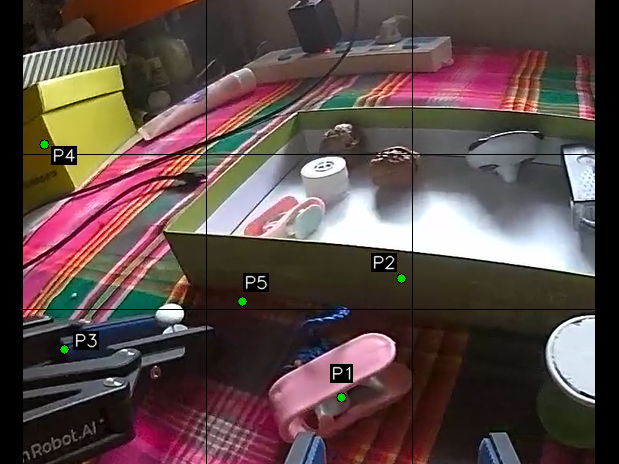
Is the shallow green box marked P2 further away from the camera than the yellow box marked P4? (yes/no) no
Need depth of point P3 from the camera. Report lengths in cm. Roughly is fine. 17cm
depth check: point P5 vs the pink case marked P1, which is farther point P5
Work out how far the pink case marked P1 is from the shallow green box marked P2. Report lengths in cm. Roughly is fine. 5cm
